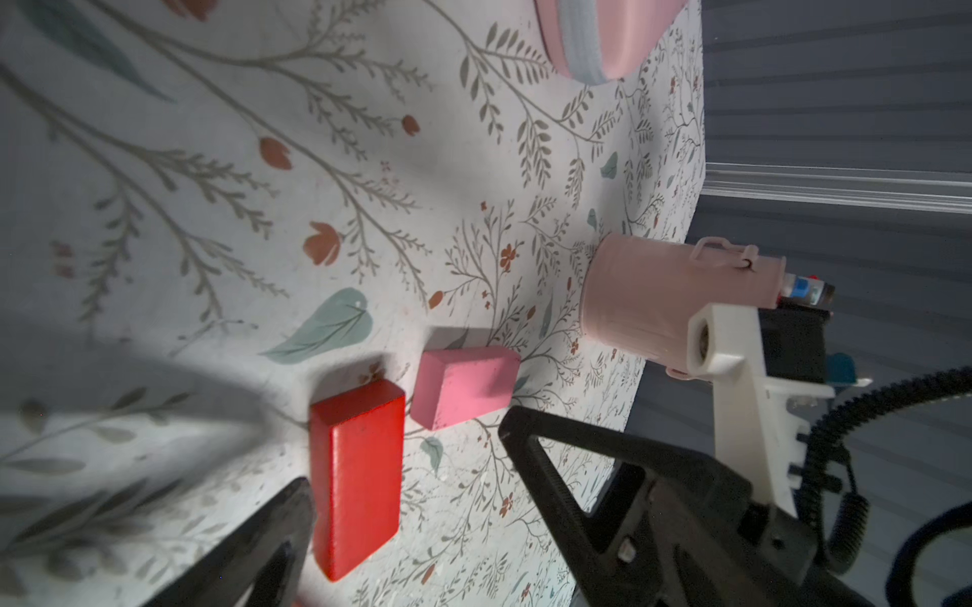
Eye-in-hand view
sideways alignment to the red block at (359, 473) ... 4.1 centimetres to the left.
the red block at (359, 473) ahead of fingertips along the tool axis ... 1.4 centimetres.
